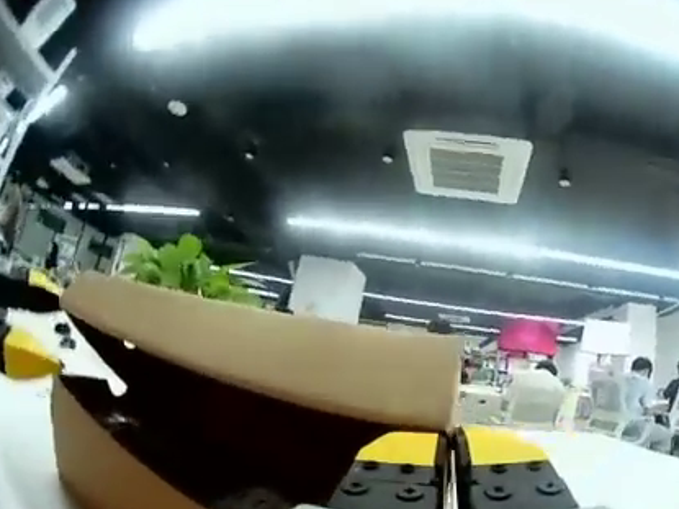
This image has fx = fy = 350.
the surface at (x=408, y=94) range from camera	2.2 metres.
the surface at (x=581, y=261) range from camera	3.6 metres.
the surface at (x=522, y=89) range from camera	1.9 metres.
